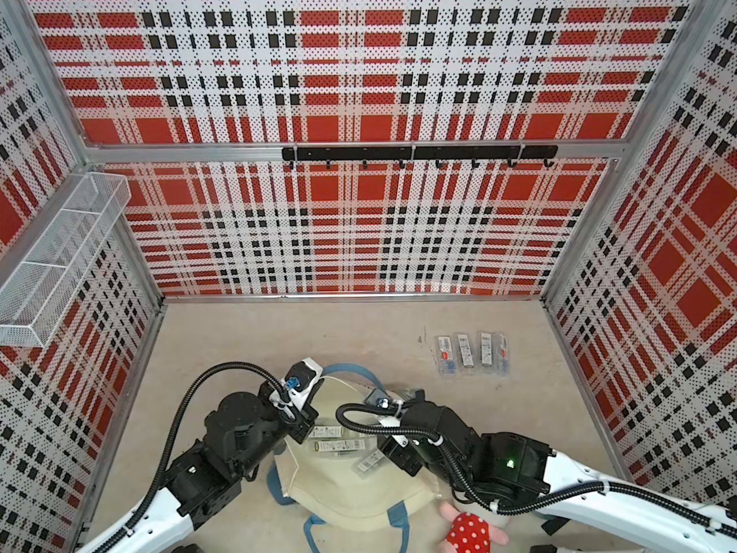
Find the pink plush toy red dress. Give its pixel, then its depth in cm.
(470, 541), 75.2 cm
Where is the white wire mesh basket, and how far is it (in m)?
(27, 311), 0.694 m
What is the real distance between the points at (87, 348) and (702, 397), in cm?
125.5
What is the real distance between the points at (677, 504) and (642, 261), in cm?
66.4
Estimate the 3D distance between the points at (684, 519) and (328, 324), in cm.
87.3
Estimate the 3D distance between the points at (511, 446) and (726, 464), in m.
0.513
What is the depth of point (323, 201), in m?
1.047
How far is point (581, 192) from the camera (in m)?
1.013
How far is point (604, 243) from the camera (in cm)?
102.6
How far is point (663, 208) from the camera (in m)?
0.843
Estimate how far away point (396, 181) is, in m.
1.003
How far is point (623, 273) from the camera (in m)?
0.961
